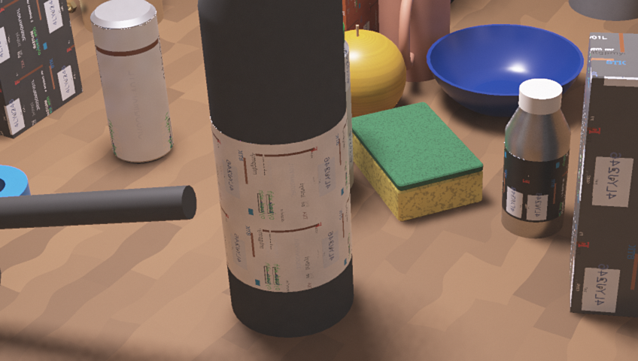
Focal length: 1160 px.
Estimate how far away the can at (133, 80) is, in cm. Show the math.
Actual size ≈ 5.2 cm
Endpoints: (101, 85), (164, 76)
Size in the image = sqrt((164 - 101)^2 + (85 - 76)^2) = 64 px
Distance = focal length * actual size / size in the image = 1160 * 5.2 / 64 = 94.2 cm
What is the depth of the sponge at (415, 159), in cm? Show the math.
Actual size ≈ 8.8 cm
Endpoints: (363, 173), (466, 146)
Size in the image = sqrt((466 - 363)^2 + (173 - 146)^2) = 106 px
Distance = focal length * actual size / size in the image = 1160 * 8.8 / 106 = 96.3 cm
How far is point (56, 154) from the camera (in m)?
1.012
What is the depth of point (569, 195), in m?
0.922
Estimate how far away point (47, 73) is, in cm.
105.5
